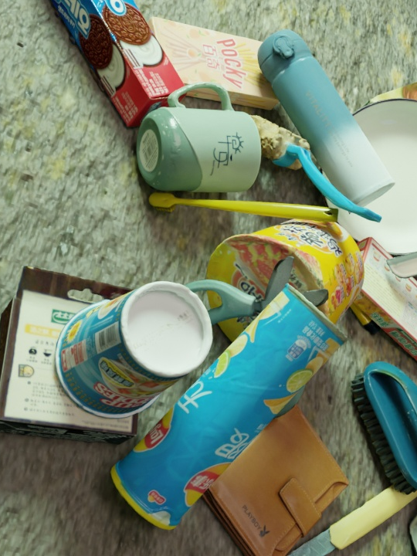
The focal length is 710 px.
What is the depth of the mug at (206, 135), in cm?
72.2
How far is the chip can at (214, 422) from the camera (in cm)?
58.1
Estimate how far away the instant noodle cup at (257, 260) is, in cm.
70.6
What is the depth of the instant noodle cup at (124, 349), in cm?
54.2
